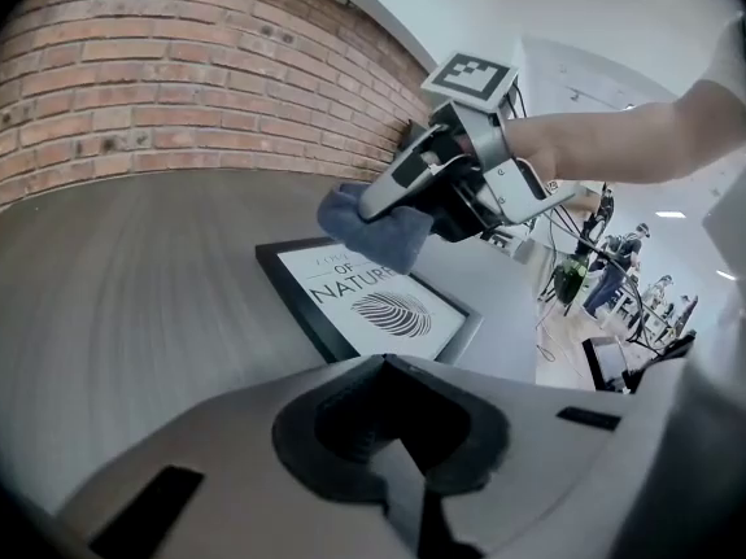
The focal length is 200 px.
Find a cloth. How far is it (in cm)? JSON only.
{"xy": [374, 227], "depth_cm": 17.5}
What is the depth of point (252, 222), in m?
0.248
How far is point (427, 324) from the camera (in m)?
0.172
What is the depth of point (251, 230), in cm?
22.8
